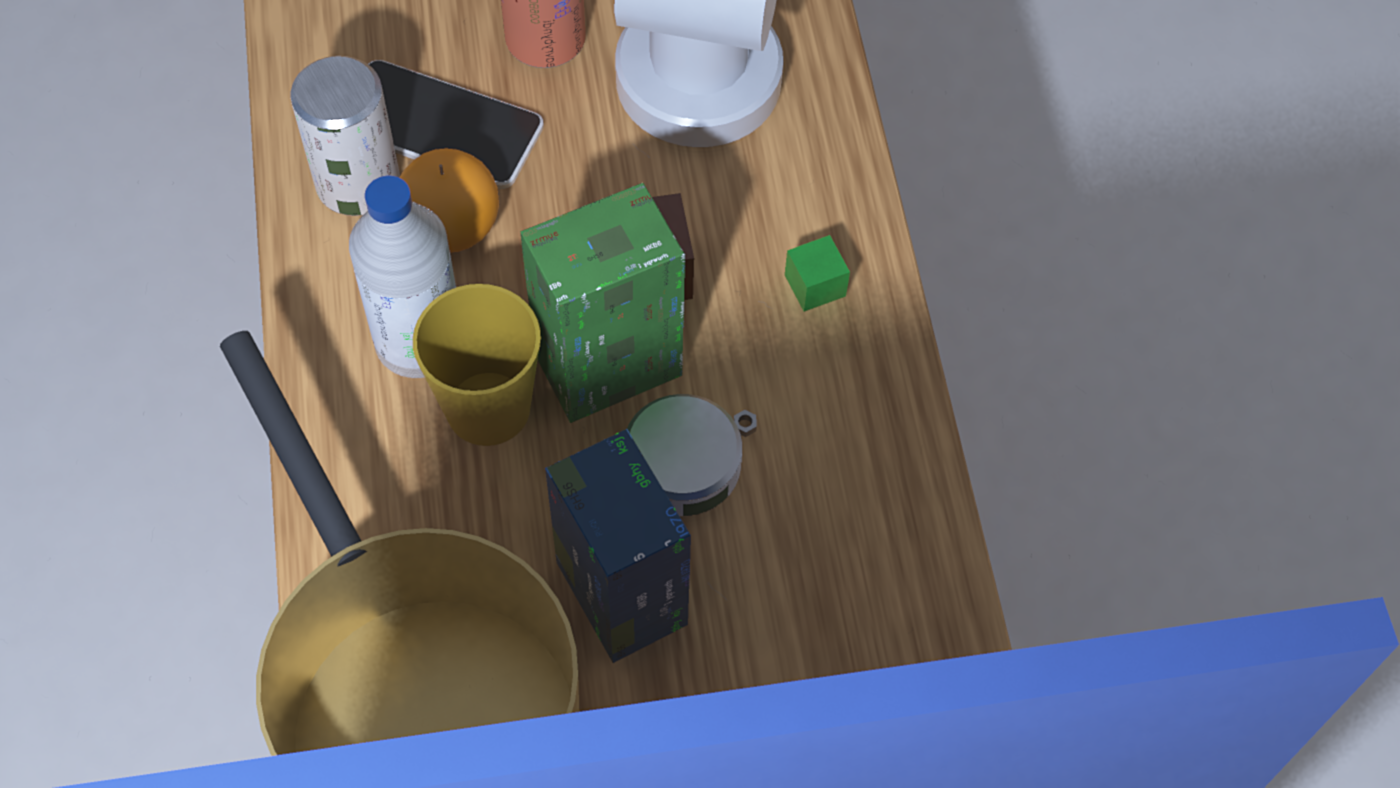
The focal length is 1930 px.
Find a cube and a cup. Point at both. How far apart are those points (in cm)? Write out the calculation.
Cube: at (816, 273), depth ~ 144.0 cm
Cup: at (478, 358), depth ~ 141.5 cm
Gap in the image plane ~ 25.7 cm
Depth gap = 144.0 - 141.5 = 2.5 cm
Total distance = sqrt(gap in the image plane**2 + depth gap**2) = sqrt(25.7**2 + 2.5**2) = 25.8 cm
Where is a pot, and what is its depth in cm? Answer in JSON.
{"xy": [397, 619], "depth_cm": 133.8}
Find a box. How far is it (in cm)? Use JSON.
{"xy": [620, 544], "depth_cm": 120.4}
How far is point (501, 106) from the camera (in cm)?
154.1
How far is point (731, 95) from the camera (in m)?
1.517
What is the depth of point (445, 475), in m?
1.395
